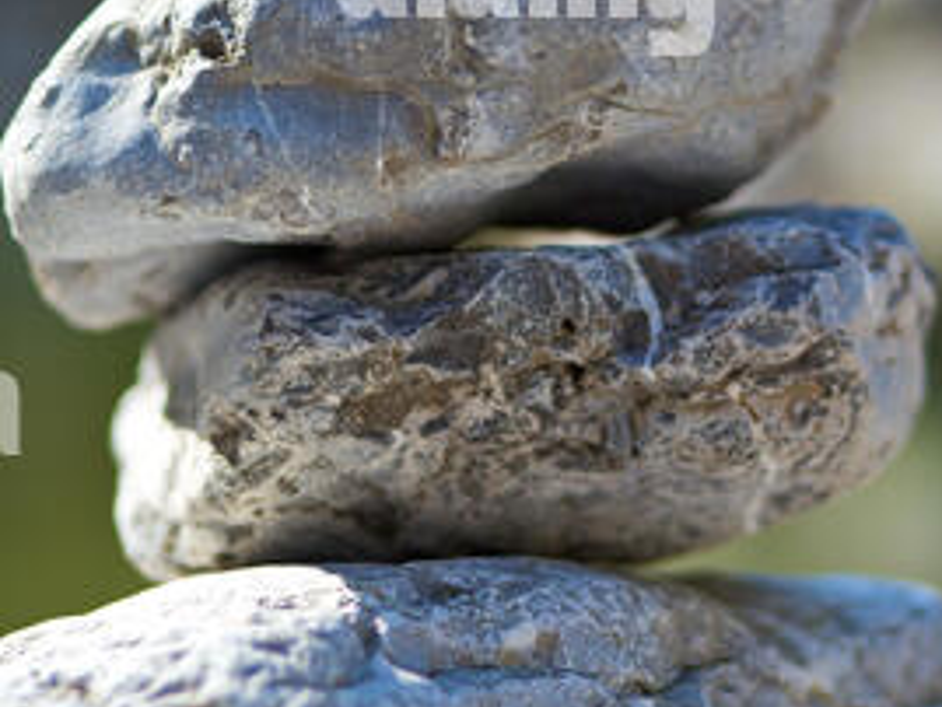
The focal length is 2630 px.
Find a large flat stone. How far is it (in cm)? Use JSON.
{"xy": [523, 397], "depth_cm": 50.2}
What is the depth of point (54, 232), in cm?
50.4
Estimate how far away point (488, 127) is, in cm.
49.2
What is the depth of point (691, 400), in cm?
50.6
